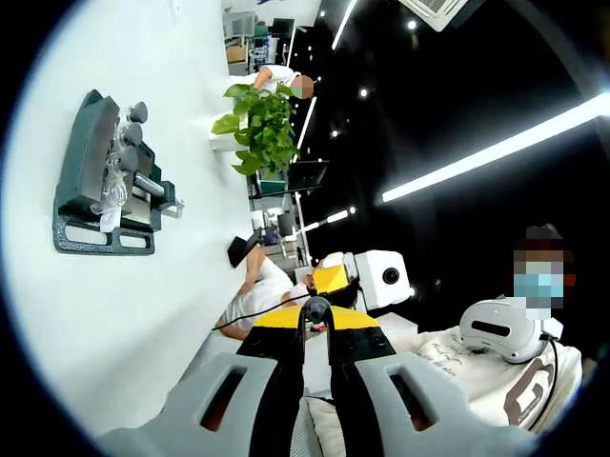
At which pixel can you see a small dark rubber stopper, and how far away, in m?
(316,308), 0.117 m

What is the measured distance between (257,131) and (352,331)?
618 mm

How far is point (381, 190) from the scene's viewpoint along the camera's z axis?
3567 mm

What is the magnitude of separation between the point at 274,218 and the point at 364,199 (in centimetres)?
274.4

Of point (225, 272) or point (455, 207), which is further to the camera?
point (455, 207)

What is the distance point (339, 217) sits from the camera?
16.174 ft

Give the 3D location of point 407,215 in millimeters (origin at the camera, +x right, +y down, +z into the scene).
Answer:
(1606, -94, 3127)

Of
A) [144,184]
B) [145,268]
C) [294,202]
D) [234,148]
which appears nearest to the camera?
[144,184]

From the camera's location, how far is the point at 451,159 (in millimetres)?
2154

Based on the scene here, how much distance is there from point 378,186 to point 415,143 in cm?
115.1

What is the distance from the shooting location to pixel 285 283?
3.666 ft

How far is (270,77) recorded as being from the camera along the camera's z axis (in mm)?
1260

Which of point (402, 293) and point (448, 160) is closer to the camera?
point (402, 293)

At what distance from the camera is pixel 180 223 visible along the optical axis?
0.299m

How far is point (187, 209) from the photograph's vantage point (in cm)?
33.9

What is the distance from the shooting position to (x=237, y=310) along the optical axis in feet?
3.149

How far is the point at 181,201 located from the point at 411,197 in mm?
3298

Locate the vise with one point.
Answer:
(82, 180)

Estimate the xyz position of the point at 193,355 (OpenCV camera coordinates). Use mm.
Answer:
(-177, 200, 210)
